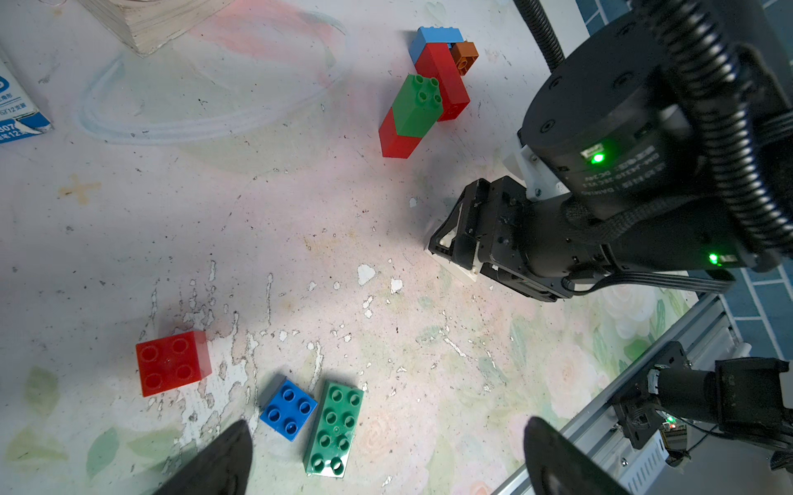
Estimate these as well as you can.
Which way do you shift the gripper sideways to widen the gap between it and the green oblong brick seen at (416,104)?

Left.

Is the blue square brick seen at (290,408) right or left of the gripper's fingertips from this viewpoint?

Left.

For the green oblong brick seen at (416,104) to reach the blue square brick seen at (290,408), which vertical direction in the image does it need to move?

Down.

